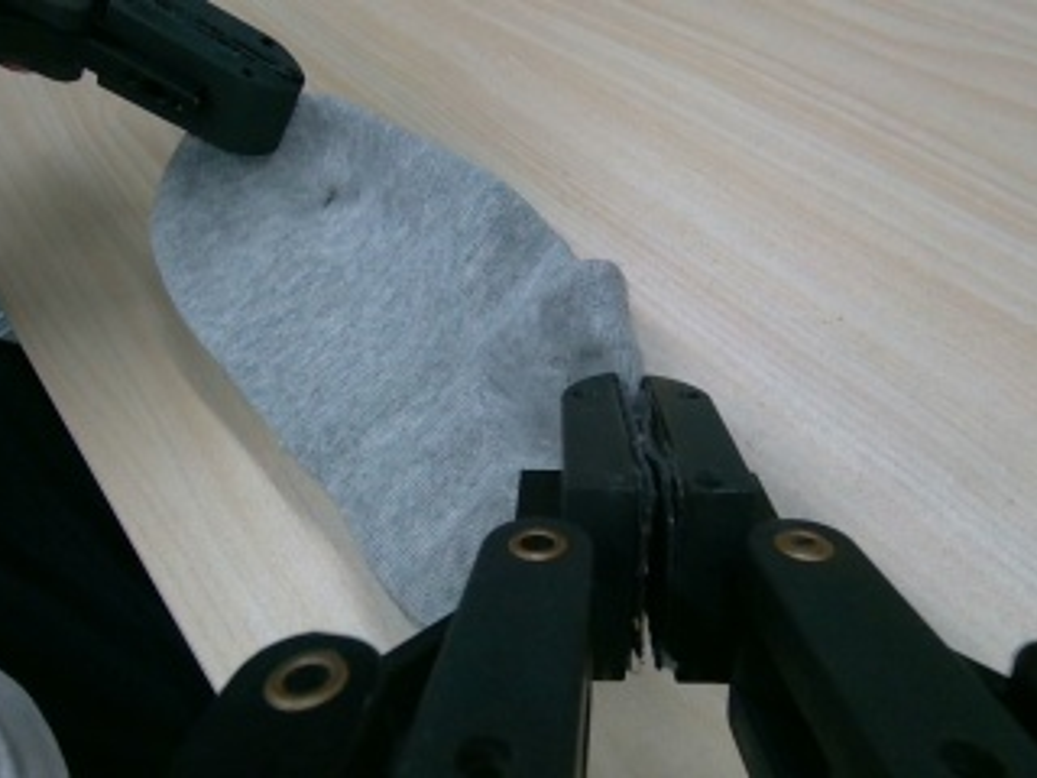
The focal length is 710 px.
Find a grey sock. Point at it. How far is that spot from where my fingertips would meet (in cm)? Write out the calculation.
Where the fingertips would meet: at (624, 429), depth ≈ 11.2 cm
Grey sock: at (396, 309), depth ≈ 18.1 cm
Forward = object depth - fingertip depth = 18.1 - 11.2 = 6.9 cm
Right of the fingertips ≈ -5.3 cm
Down from the fingertips ≈ -2.7 cm
Straight-line distance = sqrt(forward^2 + right^2 + down^2) = sqrt(6.9^2 + (-5.3)^2 + (-2.7)^2) = 9.1 cm
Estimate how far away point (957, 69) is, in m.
0.207
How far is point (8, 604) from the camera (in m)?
0.251
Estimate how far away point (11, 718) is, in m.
0.198
